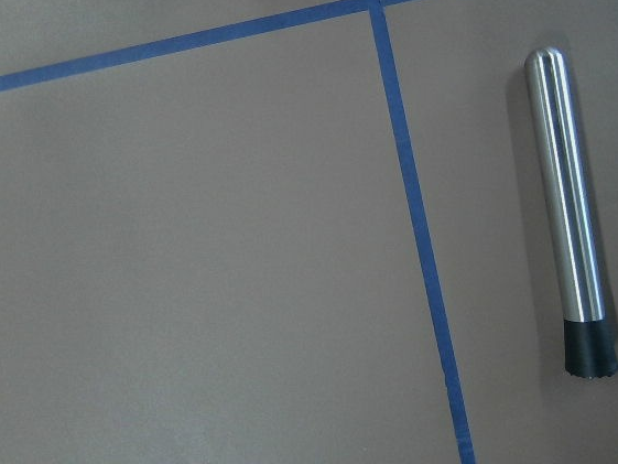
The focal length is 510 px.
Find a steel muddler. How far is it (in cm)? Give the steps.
Pixel: (571, 211)
Opposite edges: (549, 48), (594, 377)
Size in pixels = √((594 - 549)² + (377 - 48)²) = 332 px
Physical size ≈ 21.1 cm
Distance from the camera = focal length × physical size / size in pixels = 510 × 21.1 / 332 = 32.4 cm
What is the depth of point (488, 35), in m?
0.335
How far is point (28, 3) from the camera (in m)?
0.340
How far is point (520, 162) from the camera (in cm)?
34.0
